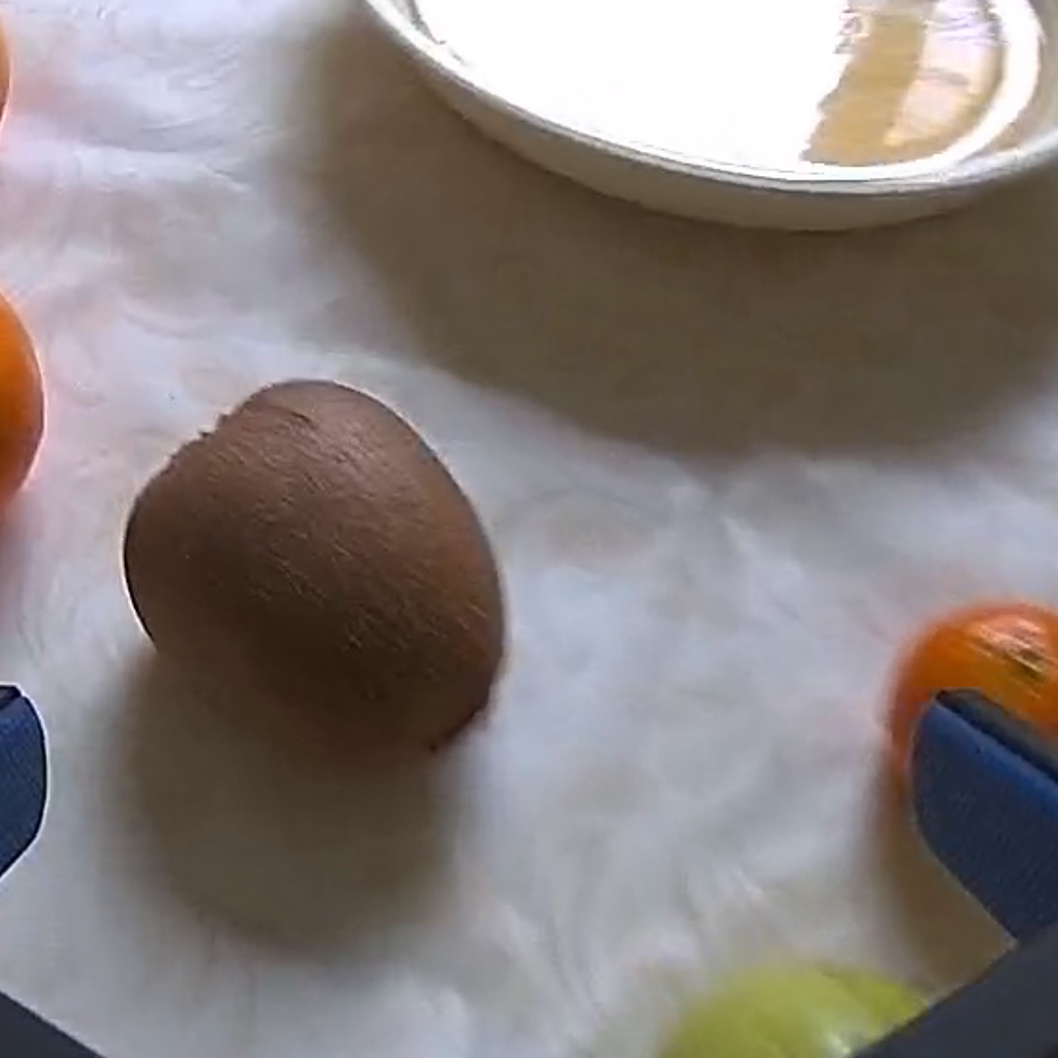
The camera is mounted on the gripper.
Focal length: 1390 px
> With the gripper fingers opening to 3 inches, is the kiwi narrow enough to fit between them? Write 1 for yes and 0 for no.
1
> Seen from the camera, does the kiwi have to move closer or farther to get over to the bowl near (706, 99)?
Farther
> The kiwi is fixed in place; which horizontal direction should the bowl near (706, 99) be shifted to reach it?
Left
> quick one: in the image, would the bowl near (706, 99) go down or up to get to the kiwi?
Down
